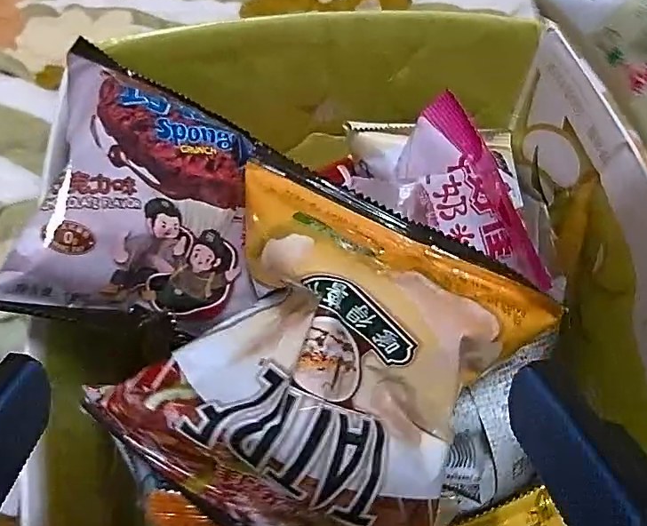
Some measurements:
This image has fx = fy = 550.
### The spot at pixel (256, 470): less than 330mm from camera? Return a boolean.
true

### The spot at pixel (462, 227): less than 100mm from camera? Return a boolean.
false

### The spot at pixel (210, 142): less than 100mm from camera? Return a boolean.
false

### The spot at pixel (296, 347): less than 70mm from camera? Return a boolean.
false

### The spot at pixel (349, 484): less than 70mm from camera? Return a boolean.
false

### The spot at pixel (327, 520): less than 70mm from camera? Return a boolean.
false

